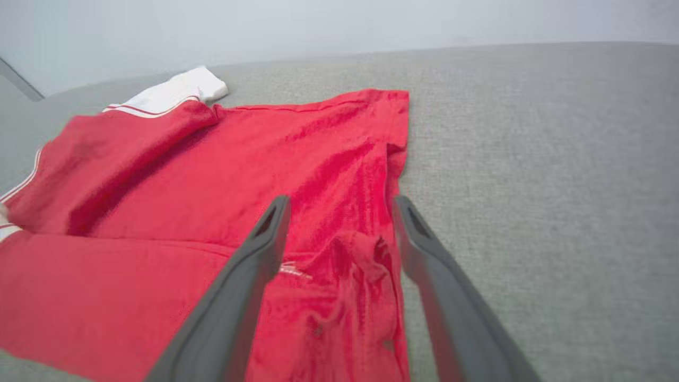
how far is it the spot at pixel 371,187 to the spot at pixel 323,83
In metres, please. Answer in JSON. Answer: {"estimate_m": 0.175}
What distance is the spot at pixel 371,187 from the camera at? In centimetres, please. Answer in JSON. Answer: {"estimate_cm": 16.8}
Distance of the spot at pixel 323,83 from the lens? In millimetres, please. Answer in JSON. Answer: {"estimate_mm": 293}
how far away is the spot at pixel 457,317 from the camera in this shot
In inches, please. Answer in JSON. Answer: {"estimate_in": 2.4}
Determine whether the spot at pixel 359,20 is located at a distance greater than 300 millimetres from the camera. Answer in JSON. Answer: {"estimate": true}
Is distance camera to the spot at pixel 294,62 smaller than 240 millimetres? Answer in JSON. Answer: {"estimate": false}
